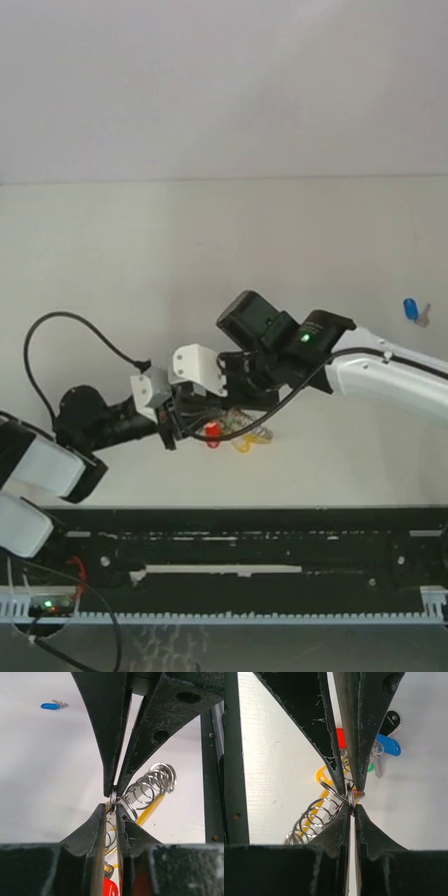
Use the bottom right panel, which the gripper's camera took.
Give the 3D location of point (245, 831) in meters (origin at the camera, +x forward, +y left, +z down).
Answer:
(0.288, 0.123, 0.066)

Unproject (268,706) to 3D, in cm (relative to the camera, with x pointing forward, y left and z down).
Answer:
(23.1, 7.4, -8.7)

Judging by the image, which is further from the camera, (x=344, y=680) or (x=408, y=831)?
(x=408, y=831)

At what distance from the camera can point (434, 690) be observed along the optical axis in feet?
0.752

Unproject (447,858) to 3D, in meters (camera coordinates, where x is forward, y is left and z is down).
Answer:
(0.031, -0.018, 0.012)

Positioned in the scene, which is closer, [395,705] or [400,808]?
[395,705]

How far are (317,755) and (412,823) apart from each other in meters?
0.163

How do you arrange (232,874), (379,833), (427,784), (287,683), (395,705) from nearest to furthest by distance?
(232,874), (287,683), (379,833), (395,705), (427,784)

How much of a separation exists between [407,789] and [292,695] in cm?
22.7

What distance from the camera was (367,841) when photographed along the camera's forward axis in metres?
0.079

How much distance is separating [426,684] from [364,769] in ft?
0.588

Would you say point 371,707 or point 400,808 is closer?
point 371,707

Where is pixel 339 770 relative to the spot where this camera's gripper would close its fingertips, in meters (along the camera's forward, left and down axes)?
(-0.035, 0.010, -0.025)

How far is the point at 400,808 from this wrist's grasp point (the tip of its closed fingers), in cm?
14.7

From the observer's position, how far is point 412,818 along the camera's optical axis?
0.912ft

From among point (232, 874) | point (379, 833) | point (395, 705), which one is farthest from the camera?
point (395, 705)

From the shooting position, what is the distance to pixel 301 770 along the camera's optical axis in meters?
0.253

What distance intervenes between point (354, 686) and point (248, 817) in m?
0.243

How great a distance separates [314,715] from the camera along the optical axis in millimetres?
80

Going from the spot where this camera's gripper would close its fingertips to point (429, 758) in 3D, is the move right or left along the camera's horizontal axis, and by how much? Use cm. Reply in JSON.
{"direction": "right", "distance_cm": 11.1}

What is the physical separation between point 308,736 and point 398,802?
0.211 meters

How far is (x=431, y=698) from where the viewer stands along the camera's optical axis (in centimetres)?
23.1

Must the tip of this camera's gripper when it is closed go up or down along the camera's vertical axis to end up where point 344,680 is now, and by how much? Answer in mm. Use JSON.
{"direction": "up", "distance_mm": 61}

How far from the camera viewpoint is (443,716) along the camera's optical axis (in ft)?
0.781

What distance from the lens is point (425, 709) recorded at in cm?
23.5

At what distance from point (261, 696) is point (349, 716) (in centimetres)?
17.3

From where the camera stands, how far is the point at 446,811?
0.276 metres
